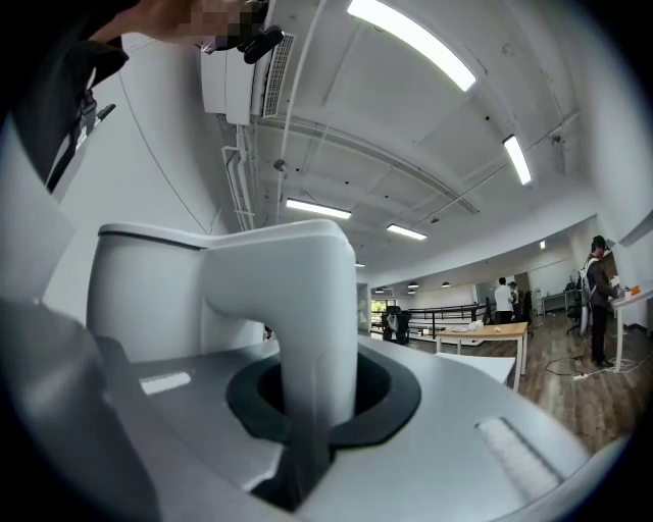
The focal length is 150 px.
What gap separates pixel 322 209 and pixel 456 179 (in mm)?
2477

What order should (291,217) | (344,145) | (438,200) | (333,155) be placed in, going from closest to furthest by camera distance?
(344,145) < (333,155) < (438,200) < (291,217)

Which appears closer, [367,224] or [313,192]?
[313,192]

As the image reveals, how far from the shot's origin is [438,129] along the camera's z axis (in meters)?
1.42

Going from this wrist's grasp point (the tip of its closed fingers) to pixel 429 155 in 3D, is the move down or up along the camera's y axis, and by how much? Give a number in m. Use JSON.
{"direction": "up", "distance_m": 1.592}

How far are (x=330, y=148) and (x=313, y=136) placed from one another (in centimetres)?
40.7

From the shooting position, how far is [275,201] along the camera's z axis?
11.227 feet

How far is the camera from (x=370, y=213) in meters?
3.69

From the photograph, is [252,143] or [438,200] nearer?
[252,143]

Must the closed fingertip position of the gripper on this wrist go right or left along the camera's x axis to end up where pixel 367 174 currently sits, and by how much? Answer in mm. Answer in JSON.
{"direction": "right", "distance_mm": 695}

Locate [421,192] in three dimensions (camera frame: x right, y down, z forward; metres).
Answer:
(1.881, -1.327, 2.710)

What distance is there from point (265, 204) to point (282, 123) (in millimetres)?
2248

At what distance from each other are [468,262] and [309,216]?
13.737 ft

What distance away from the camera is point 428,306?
4963mm

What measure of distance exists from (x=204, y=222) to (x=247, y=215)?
0.89 m

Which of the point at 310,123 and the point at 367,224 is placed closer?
the point at 310,123

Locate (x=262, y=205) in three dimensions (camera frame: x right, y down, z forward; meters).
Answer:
(-1.658, -1.313, 3.588)

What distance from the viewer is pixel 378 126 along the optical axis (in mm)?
1563

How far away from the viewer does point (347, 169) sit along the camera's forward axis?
95.48 inches

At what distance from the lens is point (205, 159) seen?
1.53m

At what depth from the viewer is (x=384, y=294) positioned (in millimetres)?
5795

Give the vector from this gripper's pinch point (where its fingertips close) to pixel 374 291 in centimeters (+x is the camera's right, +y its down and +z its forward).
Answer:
(185.9, 129.1, 587.5)

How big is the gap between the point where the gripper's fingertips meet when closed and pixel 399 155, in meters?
2.61

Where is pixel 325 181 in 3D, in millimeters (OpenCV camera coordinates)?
(-55, -1444, 2764)

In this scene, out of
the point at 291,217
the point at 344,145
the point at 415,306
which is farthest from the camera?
the point at 415,306

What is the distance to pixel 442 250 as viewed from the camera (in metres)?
3.69

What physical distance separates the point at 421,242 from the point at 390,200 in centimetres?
213.0
